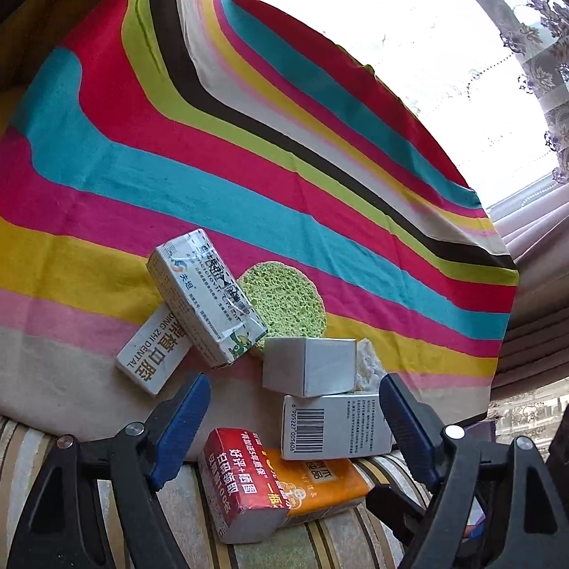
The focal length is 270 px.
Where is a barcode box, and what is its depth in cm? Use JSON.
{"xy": [333, 427], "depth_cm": 14.1}
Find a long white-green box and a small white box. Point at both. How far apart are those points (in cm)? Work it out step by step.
Long white-green box: pixel (206, 298), depth ≈ 13.5 cm
Small white box: pixel (307, 366), depth ≈ 14.0 cm
Offset in the image plane ≈ 6.3 cm
Depth offset = 14.0 − 13.5 = 0.5 cm
Total distance = √(offset in the image plane² + depth offset²) = √(6.3² + 0.5²) = 6.3 cm
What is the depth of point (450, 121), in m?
0.463
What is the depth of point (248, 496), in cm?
9.4
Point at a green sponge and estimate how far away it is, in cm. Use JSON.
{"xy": [283, 302], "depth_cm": 19.7}
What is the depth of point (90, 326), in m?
0.124
